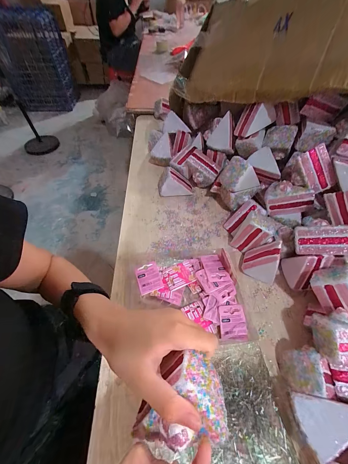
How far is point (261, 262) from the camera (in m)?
0.353
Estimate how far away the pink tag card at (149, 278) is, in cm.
39.1
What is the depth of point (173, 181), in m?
0.503
